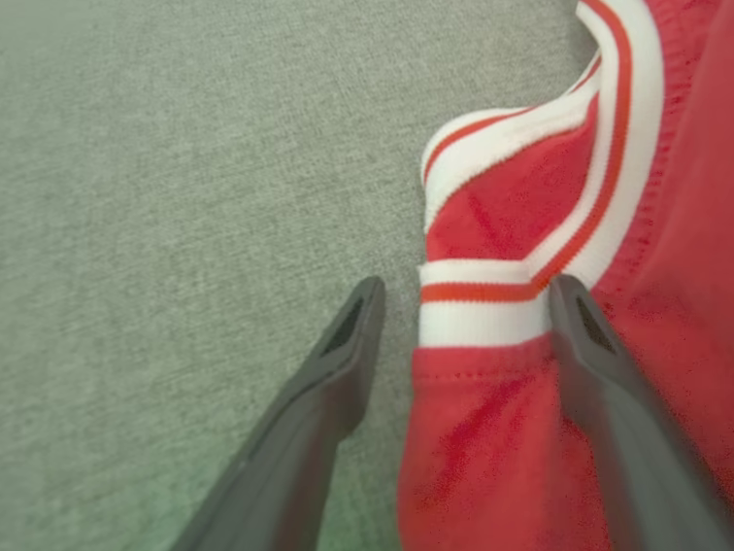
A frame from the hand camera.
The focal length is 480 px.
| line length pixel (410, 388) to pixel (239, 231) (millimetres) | 57 |
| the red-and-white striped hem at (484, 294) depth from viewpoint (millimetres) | 99 |
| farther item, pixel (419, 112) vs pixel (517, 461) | pixel (419, 112) |
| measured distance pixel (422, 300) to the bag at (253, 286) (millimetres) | no bag visible |
